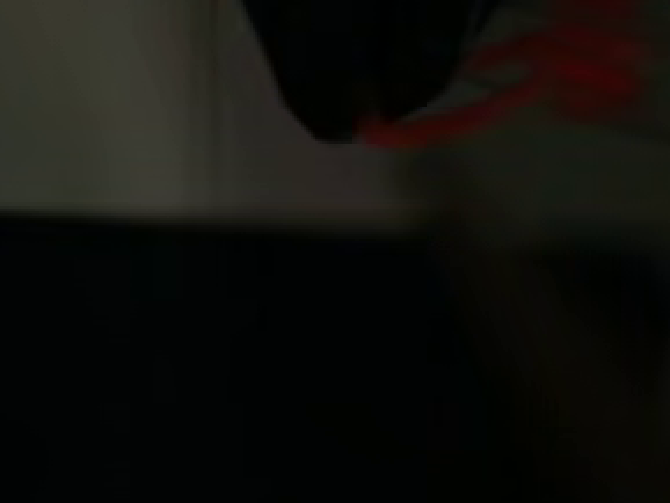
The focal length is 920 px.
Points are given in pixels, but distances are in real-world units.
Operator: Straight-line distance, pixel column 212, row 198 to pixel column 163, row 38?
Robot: about 0.135 meters
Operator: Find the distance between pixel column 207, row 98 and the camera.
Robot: about 0.740 meters
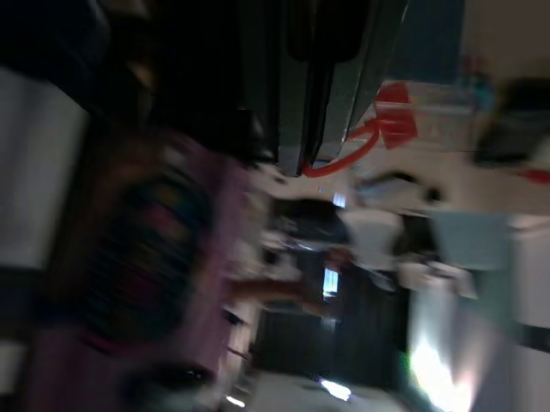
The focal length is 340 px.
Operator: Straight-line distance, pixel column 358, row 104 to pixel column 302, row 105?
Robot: about 0.013 meters
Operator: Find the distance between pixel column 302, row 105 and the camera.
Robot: about 0.075 meters
